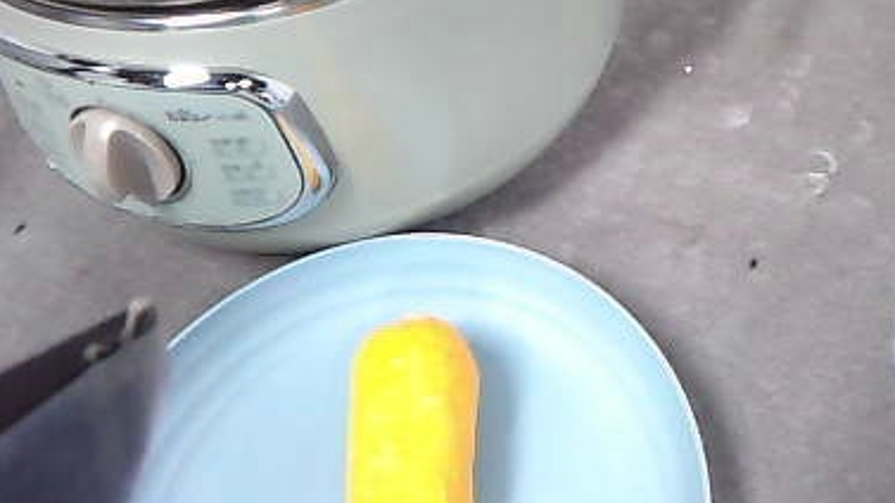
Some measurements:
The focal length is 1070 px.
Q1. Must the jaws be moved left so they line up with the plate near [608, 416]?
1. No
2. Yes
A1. 1.

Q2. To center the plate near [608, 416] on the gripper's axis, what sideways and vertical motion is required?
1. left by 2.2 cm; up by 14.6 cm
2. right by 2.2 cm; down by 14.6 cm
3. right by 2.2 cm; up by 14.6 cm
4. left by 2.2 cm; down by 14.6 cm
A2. 2.

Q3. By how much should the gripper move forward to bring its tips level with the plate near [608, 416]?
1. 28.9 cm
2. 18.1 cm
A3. 2.

